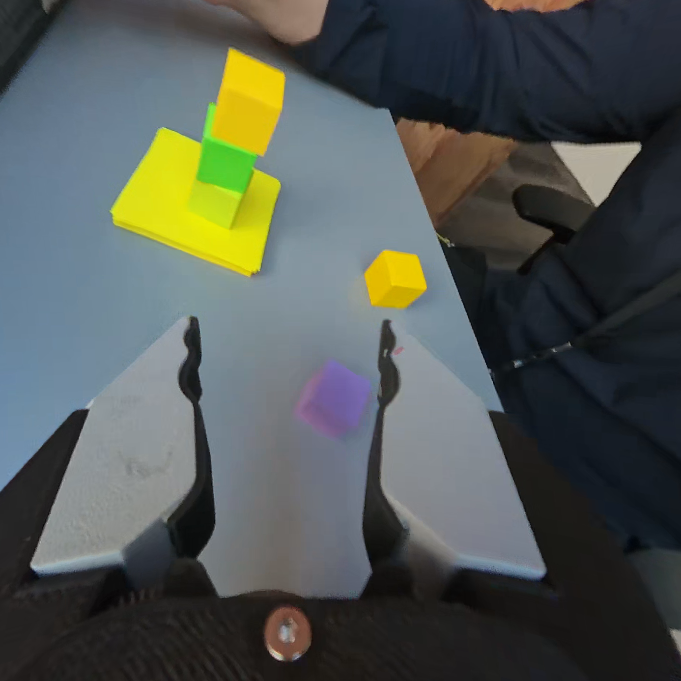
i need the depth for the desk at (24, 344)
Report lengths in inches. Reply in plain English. From where the picture was taken, the desk at (24, 344) is about 6.1 inches away.
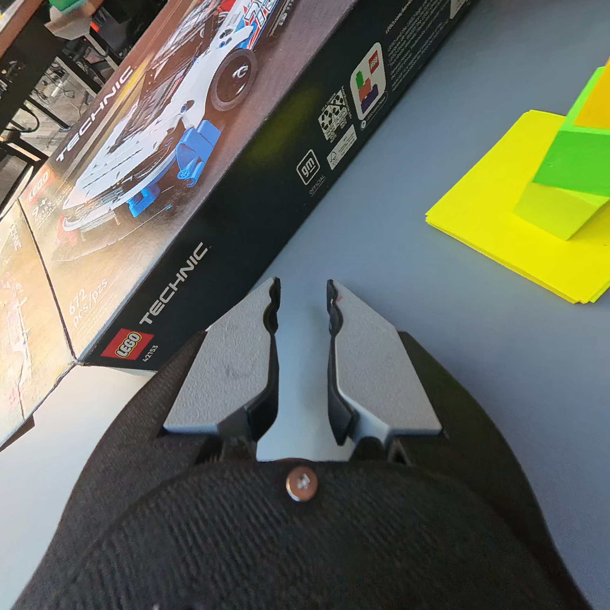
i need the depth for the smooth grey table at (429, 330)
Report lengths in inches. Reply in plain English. From where the picture was taken, the smooth grey table at (429, 330) is about 5.3 inches away.
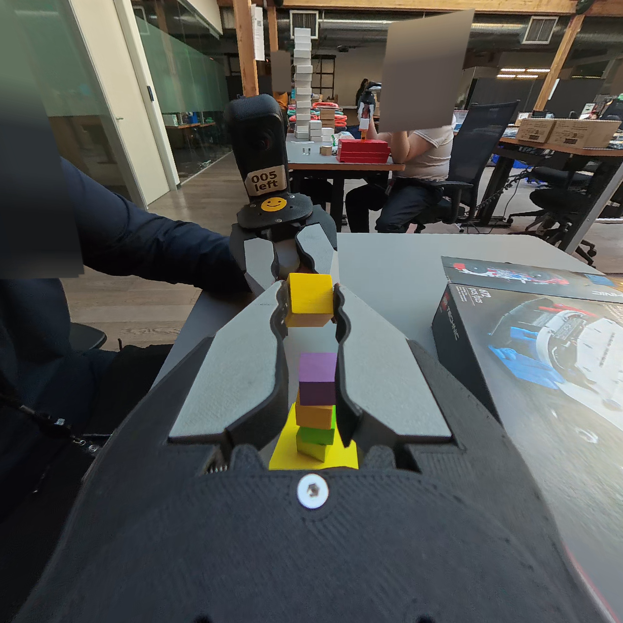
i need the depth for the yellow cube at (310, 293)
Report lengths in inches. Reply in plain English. From where the picture was taken, the yellow cube at (310, 293) is about 5.7 inches away.
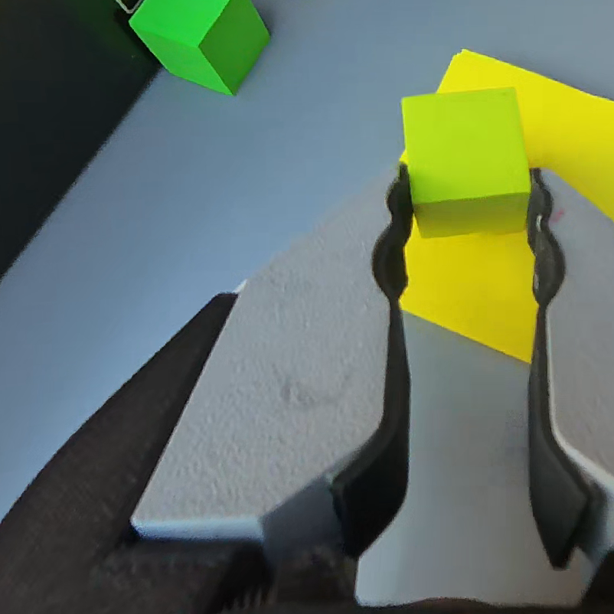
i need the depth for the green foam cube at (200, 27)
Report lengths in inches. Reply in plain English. From where the picture was taken, the green foam cube at (200, 27) is about 7.1 inches away.
